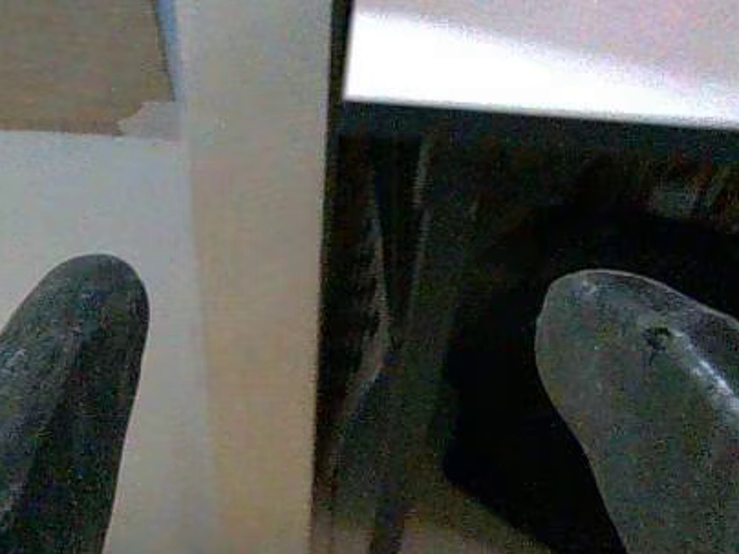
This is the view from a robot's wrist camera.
Is the spot at (589, 302) at a shallower depth than the pale pillar? (Y/N)
Y.
I need to know which of the spot at (624, 470) and the spot at (203, 207) is farther from the camera.
The spot at (203, 207).
